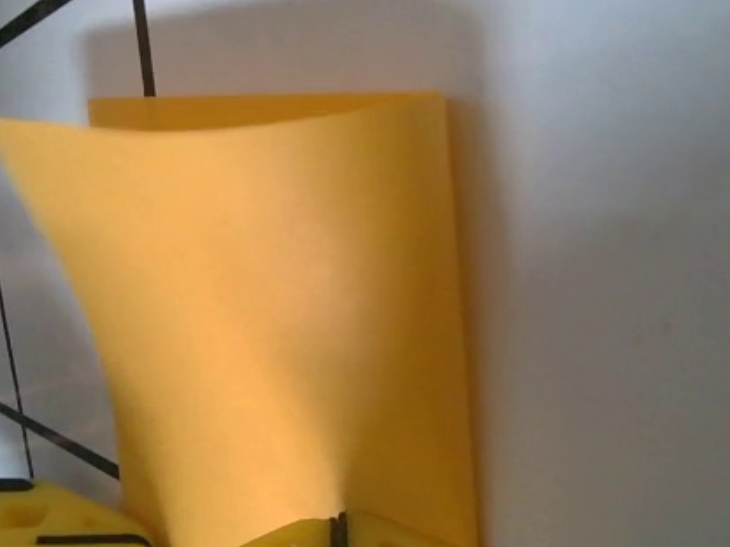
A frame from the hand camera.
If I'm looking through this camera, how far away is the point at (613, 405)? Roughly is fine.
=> That's 7 centimetres.
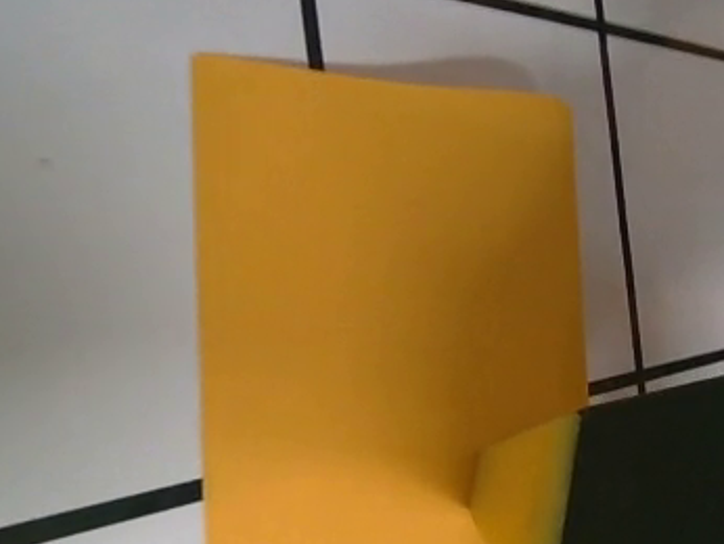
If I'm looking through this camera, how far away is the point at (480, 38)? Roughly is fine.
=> That's 20 centimetres.
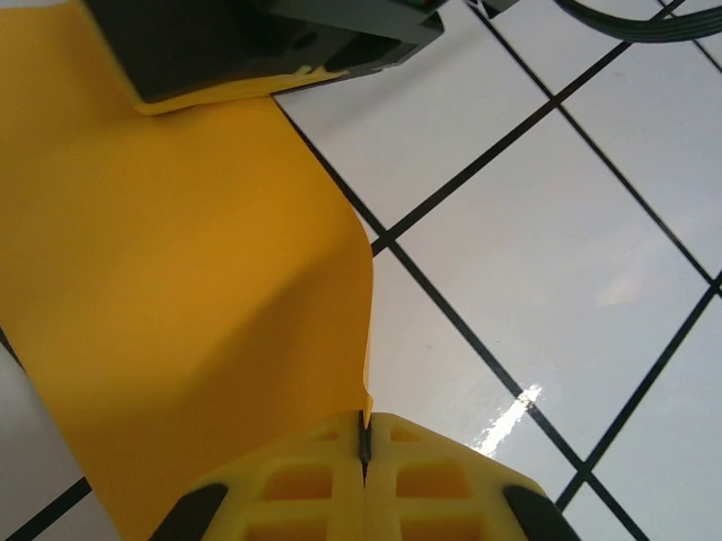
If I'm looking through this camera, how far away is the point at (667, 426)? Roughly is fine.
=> That's 16 centimetres.
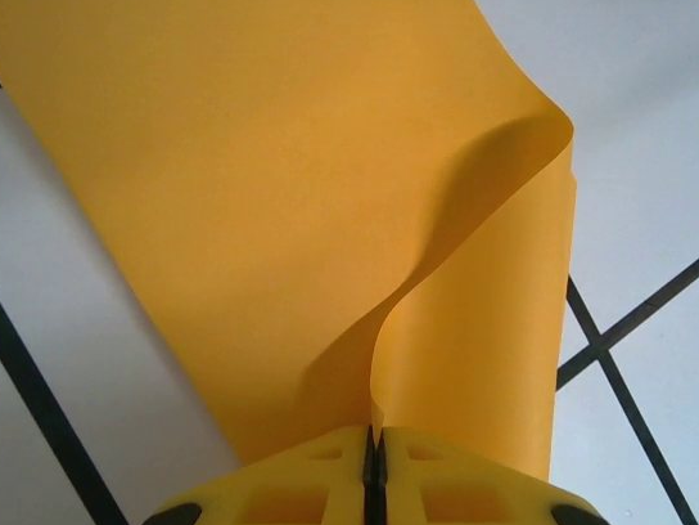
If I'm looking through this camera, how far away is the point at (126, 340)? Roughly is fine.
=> That's 9 centimetres.
